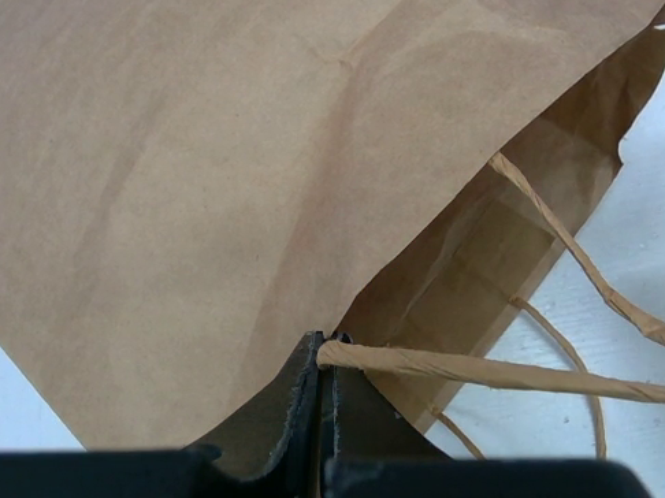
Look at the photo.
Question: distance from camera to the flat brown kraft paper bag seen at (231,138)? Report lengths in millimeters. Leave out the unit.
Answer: 245

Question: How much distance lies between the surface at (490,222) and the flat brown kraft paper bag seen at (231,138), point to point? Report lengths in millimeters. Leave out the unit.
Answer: 149

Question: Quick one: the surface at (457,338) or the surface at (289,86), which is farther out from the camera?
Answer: surface at (457,338)

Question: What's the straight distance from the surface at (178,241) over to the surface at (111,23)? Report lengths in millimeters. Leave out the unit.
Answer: 134

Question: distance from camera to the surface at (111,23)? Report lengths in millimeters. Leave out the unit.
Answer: 288

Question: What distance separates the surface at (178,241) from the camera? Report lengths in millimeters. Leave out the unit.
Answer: 240

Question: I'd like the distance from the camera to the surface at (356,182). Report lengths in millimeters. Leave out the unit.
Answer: 186

